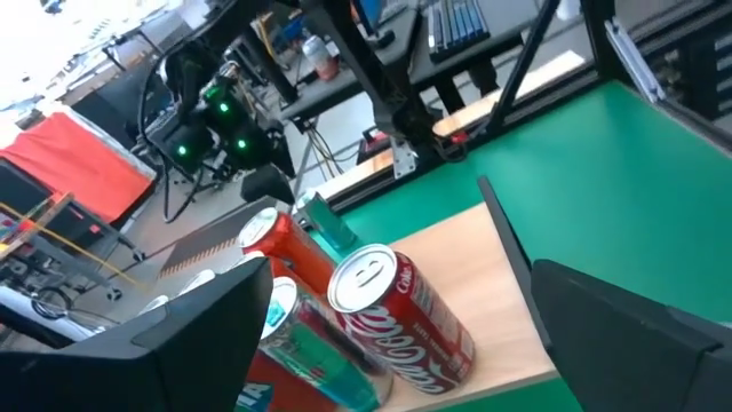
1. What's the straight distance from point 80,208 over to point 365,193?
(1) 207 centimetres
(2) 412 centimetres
2
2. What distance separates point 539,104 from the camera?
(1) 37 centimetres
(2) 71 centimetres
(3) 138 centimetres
2
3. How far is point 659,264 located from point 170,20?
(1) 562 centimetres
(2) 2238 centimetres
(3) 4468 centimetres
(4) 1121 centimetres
1
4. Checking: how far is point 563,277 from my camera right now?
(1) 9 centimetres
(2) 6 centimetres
1
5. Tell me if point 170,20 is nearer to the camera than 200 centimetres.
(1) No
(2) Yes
1
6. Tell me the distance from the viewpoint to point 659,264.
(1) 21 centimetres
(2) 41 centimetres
2
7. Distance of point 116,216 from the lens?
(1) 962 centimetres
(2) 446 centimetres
2
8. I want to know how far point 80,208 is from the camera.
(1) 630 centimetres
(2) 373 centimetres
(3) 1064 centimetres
2
